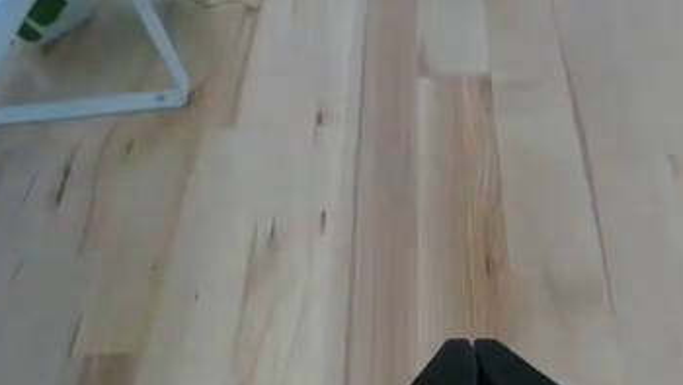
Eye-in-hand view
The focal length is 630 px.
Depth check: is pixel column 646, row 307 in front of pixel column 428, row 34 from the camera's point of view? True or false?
true
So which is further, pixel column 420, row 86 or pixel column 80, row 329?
Pixel column 420, row 86, by depth.
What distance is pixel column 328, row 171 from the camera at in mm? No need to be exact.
Roughly 389 millimetres.
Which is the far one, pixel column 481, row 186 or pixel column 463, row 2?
That's pixel column 463, row 2.
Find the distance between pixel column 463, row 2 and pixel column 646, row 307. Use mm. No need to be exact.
Just about 278 millimetres.
